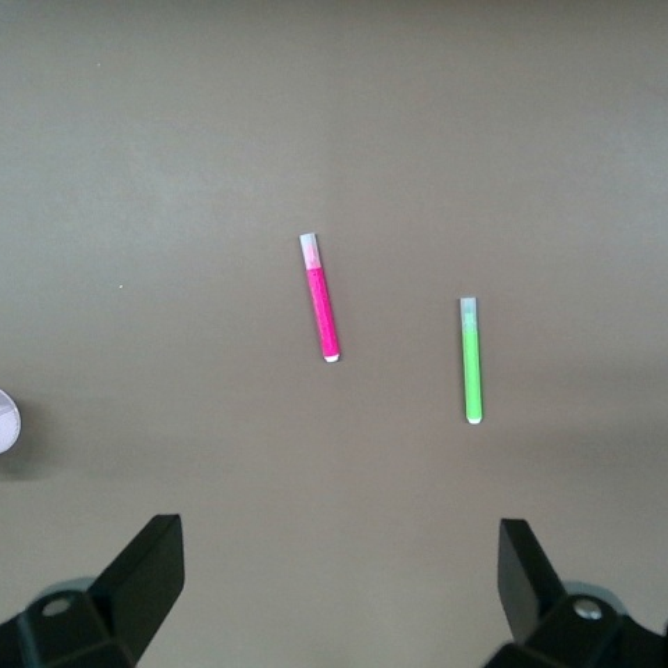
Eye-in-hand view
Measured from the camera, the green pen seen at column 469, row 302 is 21.8 inches away.
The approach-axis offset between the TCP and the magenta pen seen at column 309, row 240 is 15.8 inches.
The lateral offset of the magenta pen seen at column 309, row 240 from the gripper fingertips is 2.3 inches to the left.
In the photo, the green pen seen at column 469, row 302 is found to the right of the gripper.
